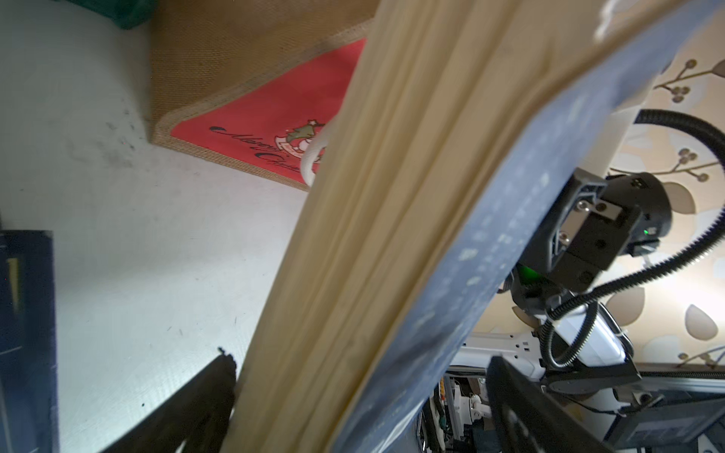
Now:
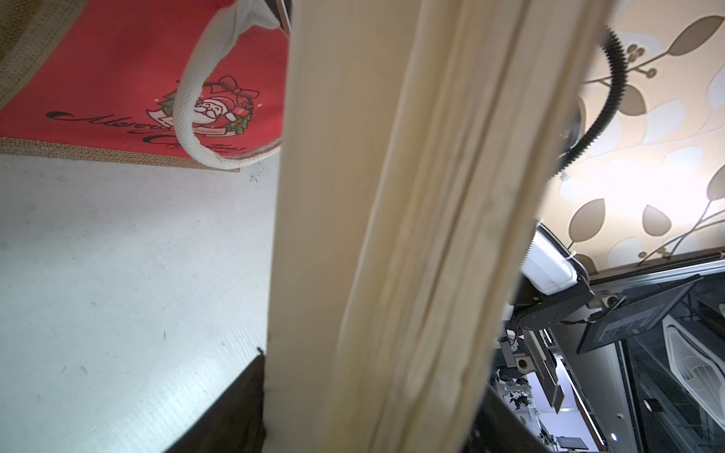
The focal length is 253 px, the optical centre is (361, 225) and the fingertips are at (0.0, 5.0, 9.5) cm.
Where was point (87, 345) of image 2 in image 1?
[186, 313]
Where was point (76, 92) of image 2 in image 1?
[240, 117]
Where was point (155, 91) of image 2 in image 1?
[289, 124]
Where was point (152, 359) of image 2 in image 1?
[224, 339]
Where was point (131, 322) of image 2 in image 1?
[216, 302]
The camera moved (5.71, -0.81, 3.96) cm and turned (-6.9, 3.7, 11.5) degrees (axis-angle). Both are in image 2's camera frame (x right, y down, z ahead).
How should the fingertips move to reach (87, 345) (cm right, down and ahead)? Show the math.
In image 1: (186, 313)
Lens distortion: small
Without the rotation = (186, 313) rotated by (6.9, -3.7, -11.5) degrees = (188, 318)
Disparity in x = 188 - 87 = 101 px
Pixels from centre = 188 - 361 = -173 px
Depth = (focal length * move right - pixels from centre * move ahead) / disparity = (253 * 5.71 - (-173) * 3.96) / 101 = (1444.63 - (-685.08)) / 101 = 2129.71 / 101 = 21.1 cm
Right of the camera ~ -23.0 cm
Down from the camera ~ 9.3 cm
From the fingertips = (right, down, depth) - fingertips = (-23.0, 9.3, 21.1) - (0.0, 5.0, 9.5) = (-23.0, 4.3, 11.6) cm
Between the fingers? no
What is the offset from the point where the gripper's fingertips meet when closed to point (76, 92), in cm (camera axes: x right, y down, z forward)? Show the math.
In image 1: (240, 117)
Lens distortion: small
Without the rotation = (240, 117) rotated by (6.9, -3.7, -11.5) degrees = (187, 105)
Disparity in x = 187 - 76 = 111 px
Pixels from centre = 187 - 361 = -174 px
Depth = (focal length * move right - pixels from centre * move ahead) / disparity = (253 * 5.71 - (-174) * 3.96) / 111 = (1444.63 - (-689.04)) / 111 = 2133.67 / 111 = 19.2 cm
Right of the camera ~ -21.7 cm
Down from the camera ~ -9.6 cm
From the fingertips = (right, down, depth) - fingertips = (-21.7, -9.6, 19.2) - (0.0, 5.0, 9.5) = (-21.7, -14.6, 9.7) cm
Between the fingers? no
